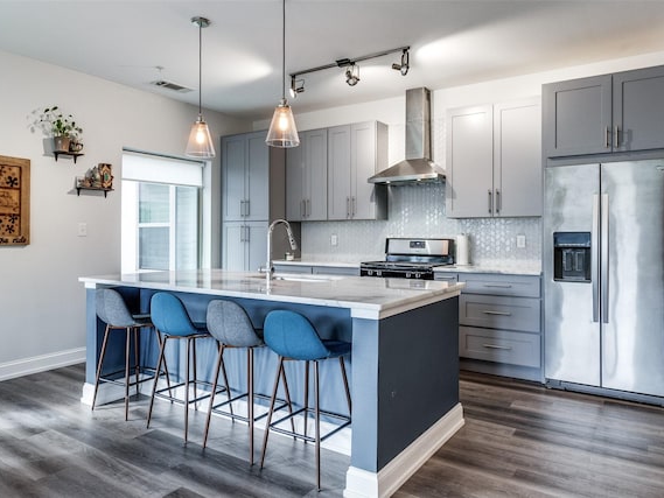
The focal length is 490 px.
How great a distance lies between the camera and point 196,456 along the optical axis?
2.57 m

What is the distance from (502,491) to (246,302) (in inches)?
67.5

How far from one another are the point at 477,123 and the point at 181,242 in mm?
3570

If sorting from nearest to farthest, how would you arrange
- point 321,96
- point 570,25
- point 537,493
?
point 537,493 → point 570,25 → point 321,96

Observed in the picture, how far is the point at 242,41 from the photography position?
377 centimetres

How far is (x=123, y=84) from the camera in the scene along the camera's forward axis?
4.82m

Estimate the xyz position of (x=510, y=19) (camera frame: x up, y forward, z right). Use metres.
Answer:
(1.59, 3.36, 1.23)

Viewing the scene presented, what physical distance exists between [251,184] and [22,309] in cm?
259

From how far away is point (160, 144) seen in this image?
523 cm

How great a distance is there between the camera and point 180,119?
5431mm

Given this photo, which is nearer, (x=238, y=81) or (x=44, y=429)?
(x=44, y=429)

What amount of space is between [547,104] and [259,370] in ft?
9.88

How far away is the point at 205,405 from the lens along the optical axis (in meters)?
3.26

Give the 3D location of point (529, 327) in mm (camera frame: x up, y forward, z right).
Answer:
(-630, 3920, 1589)

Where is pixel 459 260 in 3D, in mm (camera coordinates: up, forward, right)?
(-114, 4738, 1240)

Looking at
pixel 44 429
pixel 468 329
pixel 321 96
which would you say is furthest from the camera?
pixel 321 96

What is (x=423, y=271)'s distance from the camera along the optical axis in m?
4.32

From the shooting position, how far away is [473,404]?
11.1ft

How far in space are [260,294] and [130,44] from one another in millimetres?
2592

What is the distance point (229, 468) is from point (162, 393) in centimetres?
128

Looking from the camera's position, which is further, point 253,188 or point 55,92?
point 253,188

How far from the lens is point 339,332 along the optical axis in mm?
2637

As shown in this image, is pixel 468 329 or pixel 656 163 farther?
pixel 468 329
